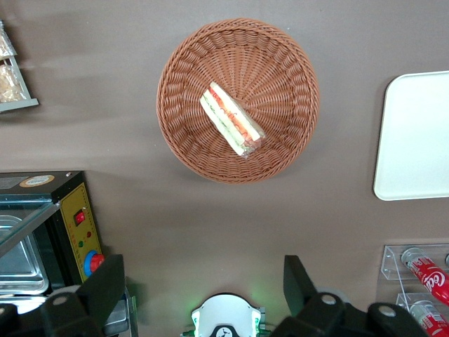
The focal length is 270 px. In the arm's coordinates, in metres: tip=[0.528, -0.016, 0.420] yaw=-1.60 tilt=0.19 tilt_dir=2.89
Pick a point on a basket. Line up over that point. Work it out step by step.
Basket: at (255, 61)
Going straight down, the gripper lands at: (225, 138)
Offset right in the image ≈ 0.052 m
Offset up in the image ≈ 0.124 m
Image right, in the arm's axes = (cos(yaw), sin(yaw)) = (cos(-1.60), sin(-1.60)) = (-0.029, -1.000)
Image up, in the arm's axes = (-sin(yaw), cos(yaw)) = (1.000, -0.029)
Move = offset right * image right + offset up * image up = 0.052 * (-0.029, -1.000) + 0.124 * (1.000, -0.029) = (0.122, -0.056) m
New position = tip + move = (0.528, -0.016) + (0.122, -0.056) = (0.650, -0.072) m
Length of the move = sqrt(0.122^2 + (-0.056)^2) = 0.134 m
Lined up already (within 0.02 m)? 0.134 >= 0.02, so no
